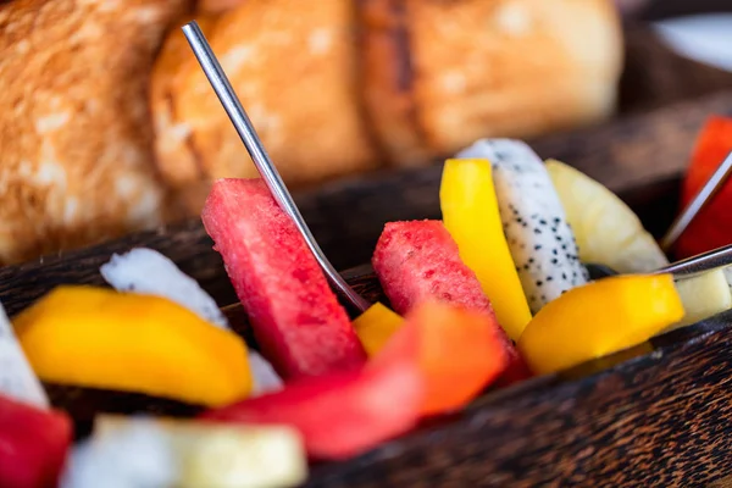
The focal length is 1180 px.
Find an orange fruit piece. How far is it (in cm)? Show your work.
Location: (448, 353)
Opposite edges: (395, 332), (498, 375)
Apparent size = sqrt((498 - 395)^2 + (375 - 332)^2) = 112 px
Physical size: about 2.5 cm
Distance from the camera = focal length * physical size / apparent size = 1180 * 2.5 / 112 = 26.3 cm
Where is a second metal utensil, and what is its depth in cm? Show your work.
Location: (261, 155)
Opposite edges: (186, 26), (359, 309)
Apparent size = sqrt((359 - 186)^2 + (309 - 26)^2) = 332 px
Physical size: about 8.7 cm
Distance from the camera = focal length * physical size / apparent size = 1180 * 8.7 / 332 = 30.9 cm
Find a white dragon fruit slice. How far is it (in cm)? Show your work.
Location: (532, 220)
Opposite edges: (499, 139), (560, 294)
Apparent size = sqrt((560 - 499)^2 + (294 - 139)^2) = 167 px
Physical size: about 5.0 cm
Distance from the camera = focal length * physical size / apparent size = 1180 * 5.0 / 167 = 35.3 cm
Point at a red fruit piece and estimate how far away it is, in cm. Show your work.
Location: (339, 409)
Opposite edges: (205, 419), (420, 401)
Apparent size = sqrt((420 - 205)^2 + (419 - 401)^2) = 216 px
Physical size: about 4.7 cm
Distance from the camera = focal length * physical size / apparent size = 1180 * 4.7 / 216 = 25.7 cm
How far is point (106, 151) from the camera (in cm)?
40.4
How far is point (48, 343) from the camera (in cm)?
27.5
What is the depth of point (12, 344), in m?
0.274
